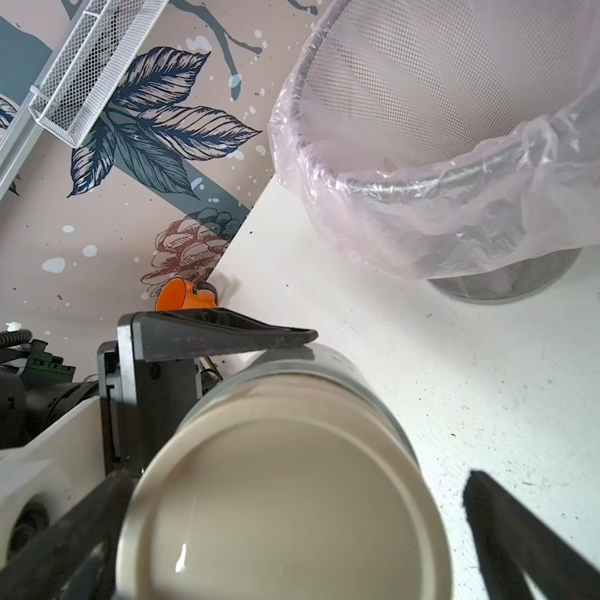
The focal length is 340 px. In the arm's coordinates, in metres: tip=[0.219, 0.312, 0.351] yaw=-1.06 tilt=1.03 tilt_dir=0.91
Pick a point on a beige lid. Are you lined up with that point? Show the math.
Beige lid: pixel (280, 519)
Where the gripper would land if it went straight down: (297, 488)
Error right in the image ≈ 0.002 m
Error up in the image ≈ -0.005 m
Image right, in the arm's axes = (cos(yaw), sin(yaw)) = (cos(-1.06), sin(-1.06)) = (0.489, -0.872)
Image up, in the arm's axes = (-sin(yaw), cos(yaw)) = (0.872, 0.489)
Move = error right · image right + error up · image up = 0.002 · (0.489, -0.872) + (-0.005) · (0.872, 0.489) = (-0.003, -0.004) m
Goal = tip + move = (0.219, 0.312) + (-0.003, -0.004) = (0.216, 0.308) m
Distance to move = √((-0.003)² + (-0.004)²) = 0.005 m
Lined up (within 0.02 m)? 0.005 < 0.02, so yes
